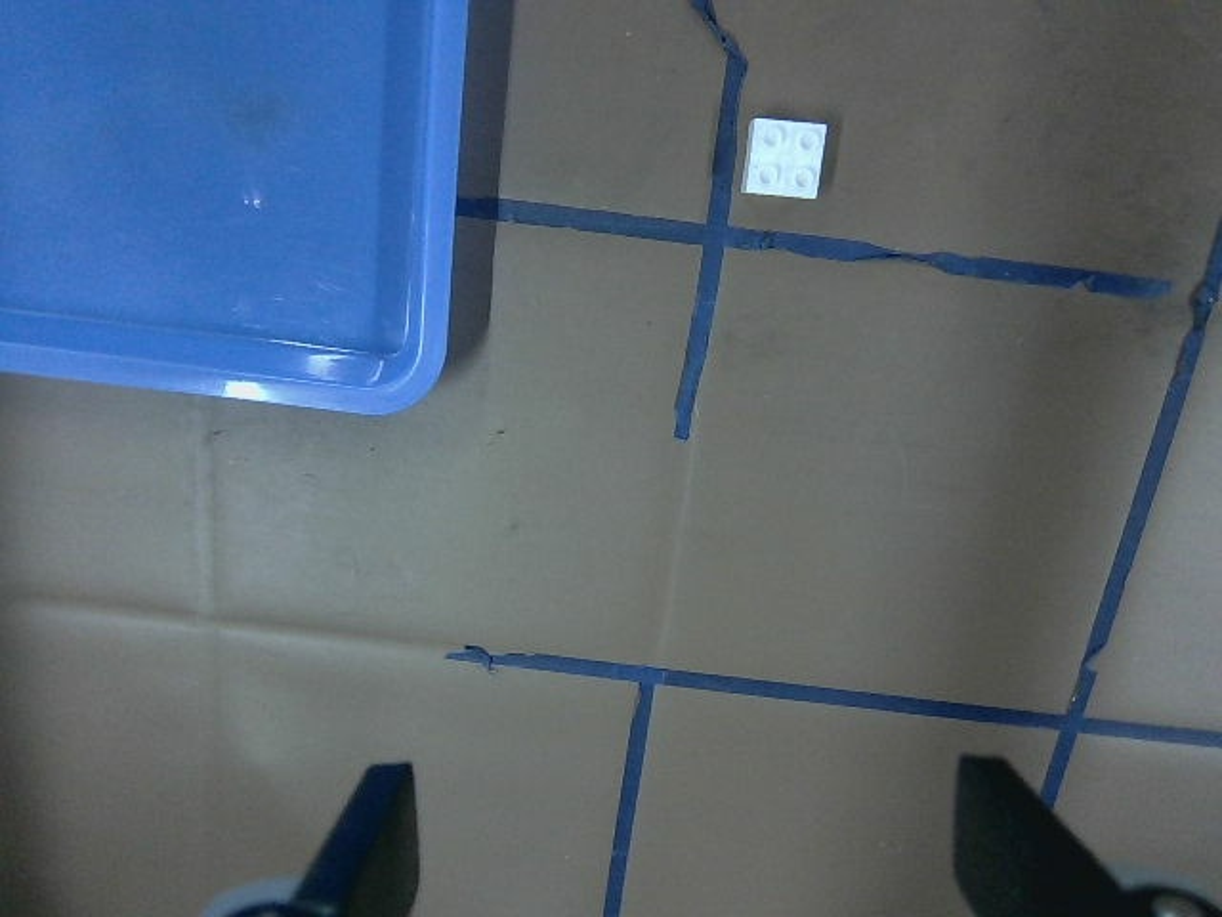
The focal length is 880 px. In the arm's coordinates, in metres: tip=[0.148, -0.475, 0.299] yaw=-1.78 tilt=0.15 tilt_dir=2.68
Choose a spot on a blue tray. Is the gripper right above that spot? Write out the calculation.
Blue tray: pixel (226, 170)
Where the gripper would land: (662, 432)
Offset right in the image ≈ -0.206 m
Offset up in the image ≈ 0.130 m
Image right, in the arm's axes = (cos(yaw), sin(yaw)) = (cos(-1.78), sin(-1.78)) = (-0.208, -0.978)
Image up, in the arm's axes = (-sin(yaw), cos(yaw)) = (0.978, -0.208)
Move = offset right × image right + offset up × image up = -0.206 × (-0.208, -0.978) + 0.130 × (0.978, -0.208) = (0.170, 0.174) m
New position = tip + move = (0.148, -0.475) + (0.170, 0.174) = (0.318, -0.301) m
Distance to move = √(0.170² + 0.174²) = 0.243 m
Lined up (within 0.02 m)? 0.243 ≥ 0.02, so no
